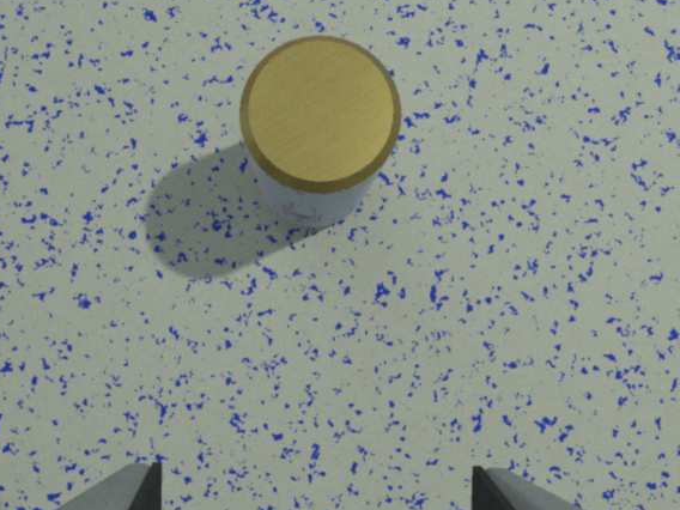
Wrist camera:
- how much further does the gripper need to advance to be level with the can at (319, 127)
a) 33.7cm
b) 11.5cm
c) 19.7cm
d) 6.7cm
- b
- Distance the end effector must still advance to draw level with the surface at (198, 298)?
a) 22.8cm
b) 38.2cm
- a
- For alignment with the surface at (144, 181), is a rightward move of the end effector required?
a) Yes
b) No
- b
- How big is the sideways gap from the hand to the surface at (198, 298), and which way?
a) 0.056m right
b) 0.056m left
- b
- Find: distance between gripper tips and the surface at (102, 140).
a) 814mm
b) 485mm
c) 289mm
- c
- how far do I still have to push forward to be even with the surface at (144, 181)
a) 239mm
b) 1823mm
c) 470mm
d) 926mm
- a
